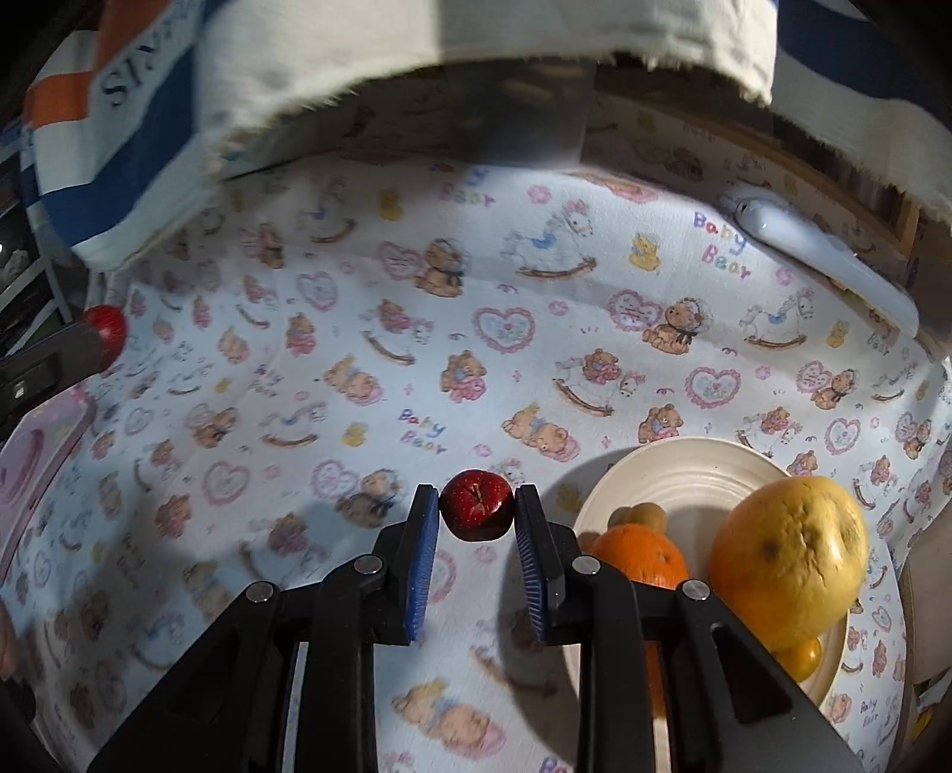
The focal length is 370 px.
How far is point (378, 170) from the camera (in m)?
0.16
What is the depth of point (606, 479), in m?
0.17
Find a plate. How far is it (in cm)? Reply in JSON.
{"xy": [695, 478], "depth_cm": 18.6}
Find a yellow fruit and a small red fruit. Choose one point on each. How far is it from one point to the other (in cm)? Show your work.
Yellow fruit: at (765, 572), depth ≈ 10.0 cm
Small red fruit: at (477, 503), depth ≈ 11.7 cm
Difference across the image ≈ 12.2 cm
Depth difference = 11.7 − 10.0 = 1.7 cm
Straight-line distance = √(difference across the image² + depth difference²) = √(12.2² + 1.7²) = 12.3 cm
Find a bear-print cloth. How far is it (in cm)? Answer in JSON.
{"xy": [328, 350], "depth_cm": 25.2}
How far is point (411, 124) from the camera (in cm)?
22.1
